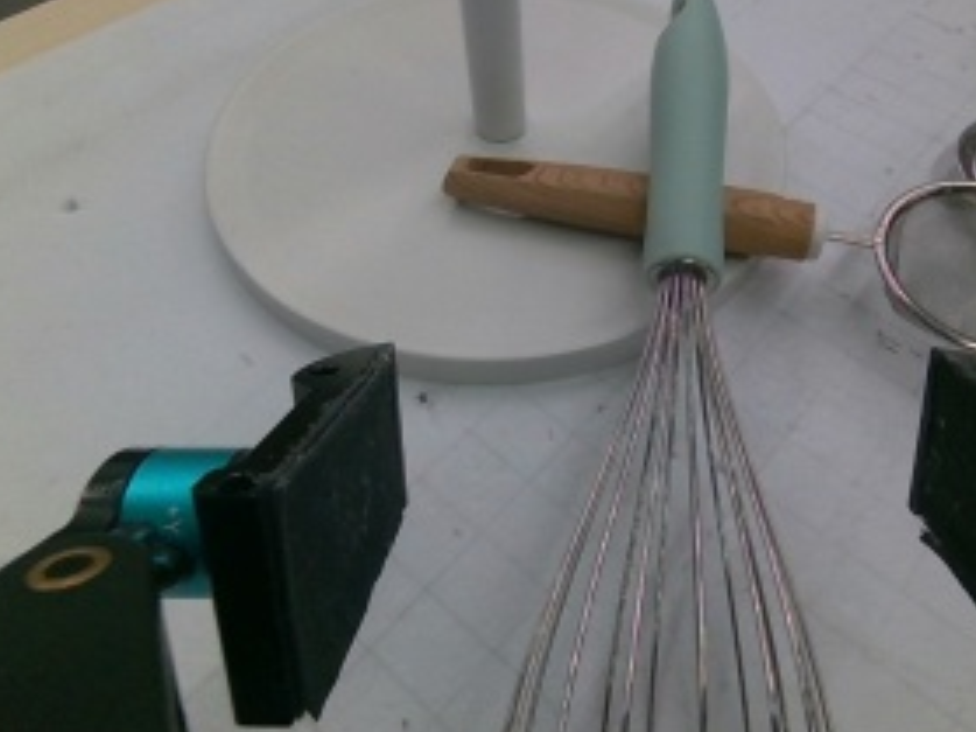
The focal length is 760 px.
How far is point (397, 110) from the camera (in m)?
0.28
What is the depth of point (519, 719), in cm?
17.7
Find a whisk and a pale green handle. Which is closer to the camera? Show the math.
Whisk: pixel (669, 684), depth ≈ 18.3 cm
Pale green handle: pixel (690, 64), depth ≈ 23.5 cm
Depths: 18.3 < 23.5
Answer: whisk
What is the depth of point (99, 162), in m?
0.28
